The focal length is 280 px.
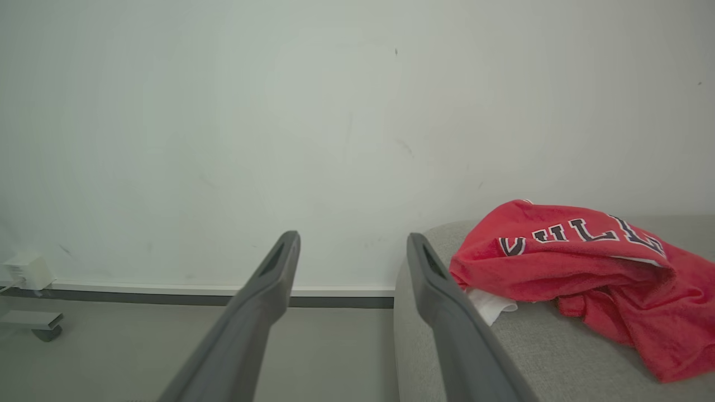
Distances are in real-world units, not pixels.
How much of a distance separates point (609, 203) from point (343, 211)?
58.4 centimetres

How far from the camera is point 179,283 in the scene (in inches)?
29.46

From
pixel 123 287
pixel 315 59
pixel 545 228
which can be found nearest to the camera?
pixel 545 228

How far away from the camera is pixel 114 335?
27.24 inches

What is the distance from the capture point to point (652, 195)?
550 mm

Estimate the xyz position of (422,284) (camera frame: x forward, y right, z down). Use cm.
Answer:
(8.6, 2.1, 1.9)

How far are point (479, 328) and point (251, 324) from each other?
0.058 metres

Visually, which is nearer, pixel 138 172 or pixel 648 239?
pixel 648 239

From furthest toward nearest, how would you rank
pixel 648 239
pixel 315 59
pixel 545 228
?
pixel 315 59
pixel 545 228
pixel 648 239

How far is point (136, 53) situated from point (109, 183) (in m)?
0.308

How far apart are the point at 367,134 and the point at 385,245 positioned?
266 mm

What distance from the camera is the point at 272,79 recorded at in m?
0.495

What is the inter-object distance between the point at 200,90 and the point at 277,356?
0.594 m

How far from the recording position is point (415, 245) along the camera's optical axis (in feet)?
0.327

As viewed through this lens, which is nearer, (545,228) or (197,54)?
(545,228)

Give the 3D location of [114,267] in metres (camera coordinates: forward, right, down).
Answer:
(0.733, -0.670, 0.123)

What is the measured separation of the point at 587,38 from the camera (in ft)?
1.418

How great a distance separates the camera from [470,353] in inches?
2.44

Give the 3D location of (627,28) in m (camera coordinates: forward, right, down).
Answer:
(0.418, 0.457, -0.327)

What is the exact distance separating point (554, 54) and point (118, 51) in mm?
788

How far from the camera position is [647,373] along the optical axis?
0.193 meters

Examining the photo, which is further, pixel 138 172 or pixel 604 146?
pixel 138 172

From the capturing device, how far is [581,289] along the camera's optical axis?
22.7 cm
